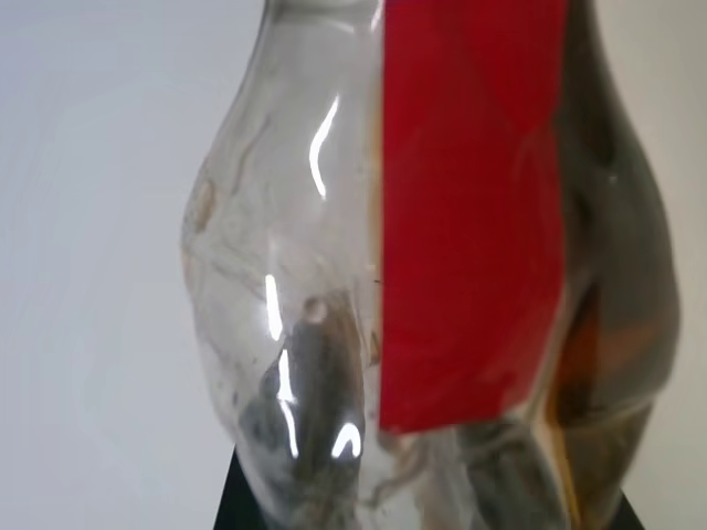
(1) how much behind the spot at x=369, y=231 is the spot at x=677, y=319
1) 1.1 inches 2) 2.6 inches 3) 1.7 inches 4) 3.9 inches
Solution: 3
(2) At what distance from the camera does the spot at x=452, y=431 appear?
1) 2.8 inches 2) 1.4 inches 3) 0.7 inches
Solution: 1
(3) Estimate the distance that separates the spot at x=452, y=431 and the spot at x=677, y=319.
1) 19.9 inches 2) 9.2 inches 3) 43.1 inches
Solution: 2
